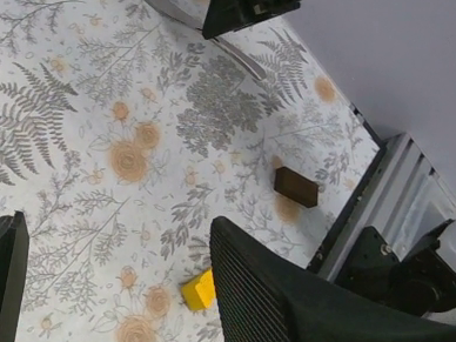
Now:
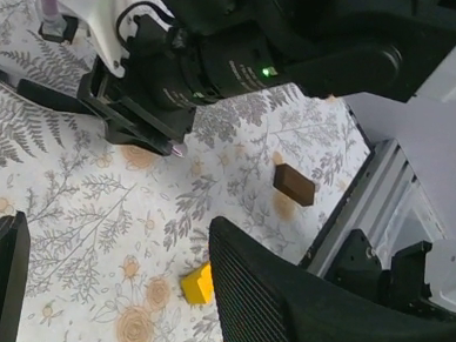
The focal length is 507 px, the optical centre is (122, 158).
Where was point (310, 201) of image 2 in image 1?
[315, 202]
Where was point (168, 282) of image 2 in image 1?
[168, 290]
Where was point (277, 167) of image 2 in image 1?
[277, 171]
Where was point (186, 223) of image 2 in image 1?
[183, 232]
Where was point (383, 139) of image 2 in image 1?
[394, 134]
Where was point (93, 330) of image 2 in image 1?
[93, 340]
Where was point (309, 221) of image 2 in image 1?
[316, 222]
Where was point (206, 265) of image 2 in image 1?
[207, 271]
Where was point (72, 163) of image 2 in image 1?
[63, 183]
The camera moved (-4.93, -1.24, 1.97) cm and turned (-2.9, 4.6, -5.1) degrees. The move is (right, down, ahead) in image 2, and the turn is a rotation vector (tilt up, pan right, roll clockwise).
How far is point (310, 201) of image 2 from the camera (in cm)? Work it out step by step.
In image 1: (315, 202)
Lens distortion: small
With the camera's turn undone = (315, 202) rotated by (2.9, -4.6, 5.1) degrees = (266, 190)
Disparity in x = 266 − 310 = -44 px
Pixels from centre = 266 − 122 = 144 px
Depth = (focal length × move right − pixels from centre × move ahead) / disparity = (507 × (-4.93) − 144 × 1.97) / (-44) = (-2499.51 − 283.68) / (-44) = -2783.19 / (-44) = 63.3 cm
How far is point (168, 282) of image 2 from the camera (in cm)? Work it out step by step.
In image 1: (168, 290)
Lens distortion: small
With the camera's turn undone = (168, 290) rotated by (2.9, -4.6, 5.1) degrees = (116, 264)
Disparity in x = 116 − 168 = -52 px
Pixels from centre = 116 − 122 = -6 px
Depth = (focal length × move right − pixels from centre × move ahead) / disparity = (507 × (-4.93) − (-6) × 1.97) / (-52) = (-2499.51 − (-11.82)) / (-52) = -2487.69 / (-52) = 47.8 cm
